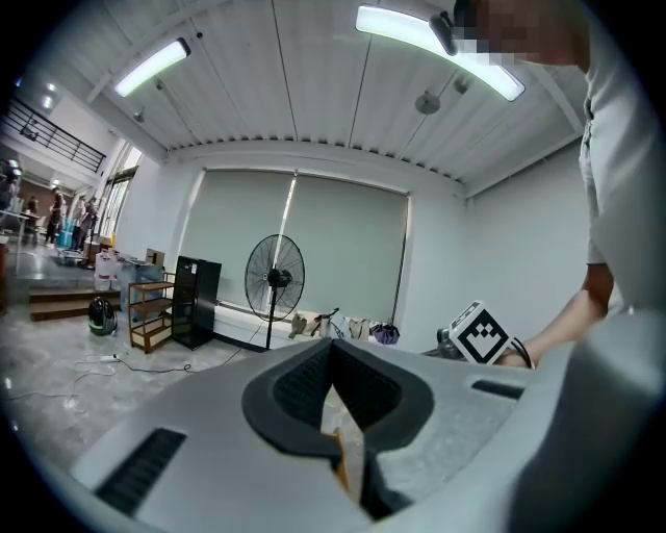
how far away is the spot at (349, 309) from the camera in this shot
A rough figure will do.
It's roughly 209 cm from the lens.

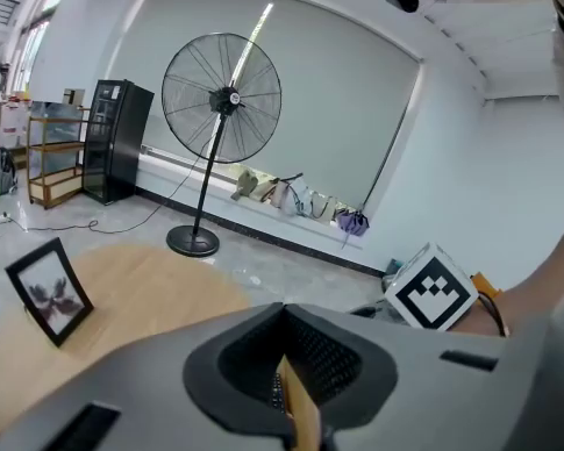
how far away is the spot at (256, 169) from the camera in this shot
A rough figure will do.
It's roughly 173 cm from the lens.

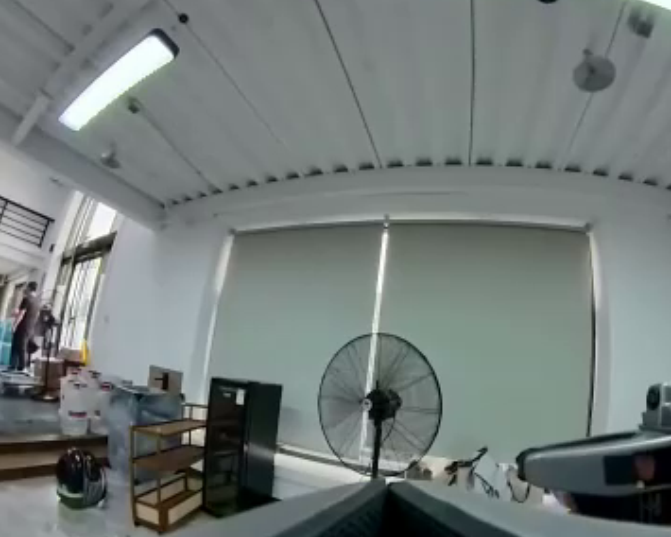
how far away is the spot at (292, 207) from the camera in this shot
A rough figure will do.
It's roughly 291 cm from the lens.

